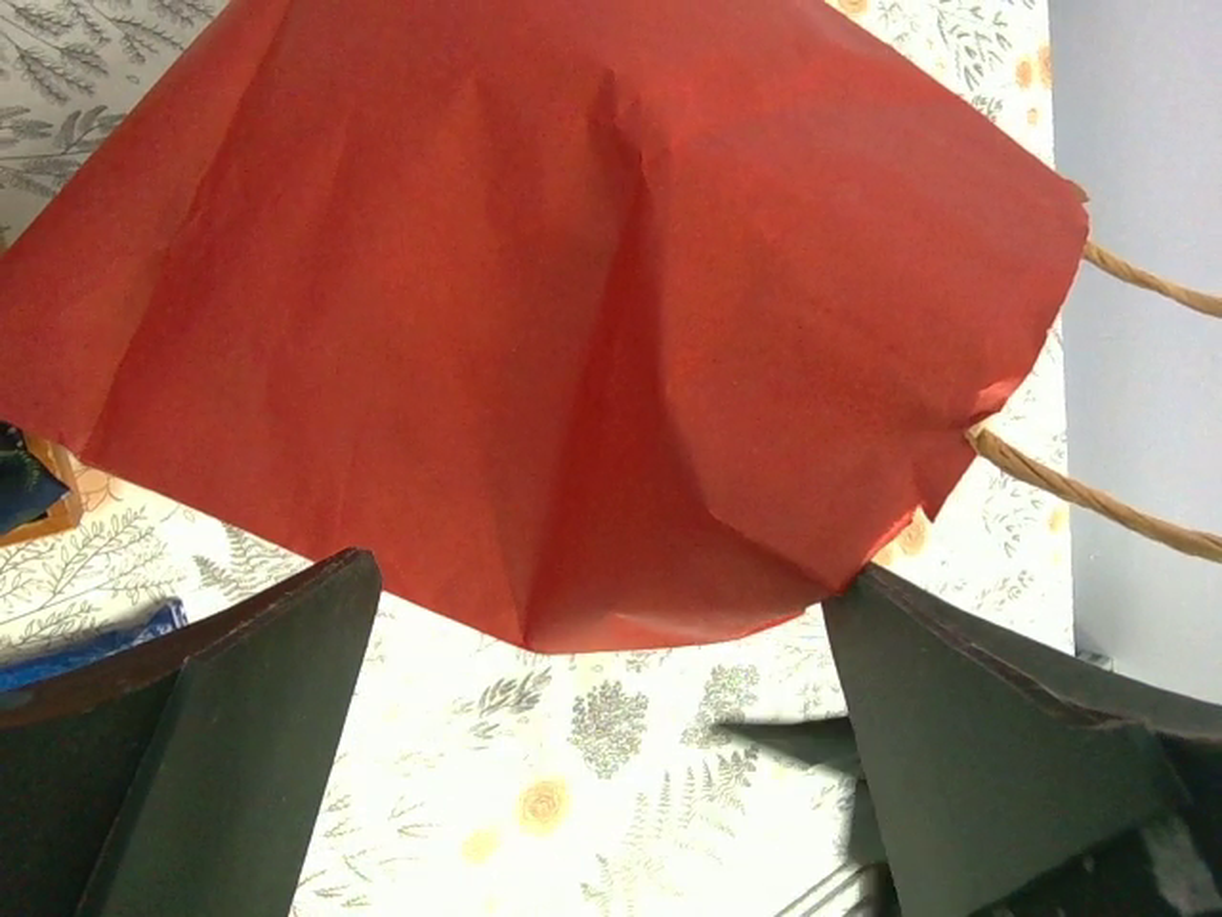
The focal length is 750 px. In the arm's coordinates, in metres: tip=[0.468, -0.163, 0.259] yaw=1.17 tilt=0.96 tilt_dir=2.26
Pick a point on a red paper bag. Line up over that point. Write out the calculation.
Red paper bag: at (608, 310)
Where the gripper would land: (488, 529)
Gap right in the picture ~ 0.018 m
Gap up in the picture ~ 0.054 m
Picture right, in the arm's axes = (cos(yaw), sin(yaw)) = (cos(1.17), sin(1.17)) = (0.390, 0.921)
Picture up, in the arm's axes = (-sin(yaw), cos(yaw)) = (-0.921, 0.390)
Move = gap right * picture right + gap up * picture up = 0.018 * (0.390, 0.921) + 0.054 * (-0.921, 0.390) = (-0.043, 0.038) m
New position = tip + move = (0.468, -0.163) + (-0.043, 0.038) = (0.425, -0.125) m
Distance to move = sqrt((-0.043)**2 + 0.038**2) = 0.057 m
Lined up before the move (within 0.02 m)? 0.057 >= 0.02, so no
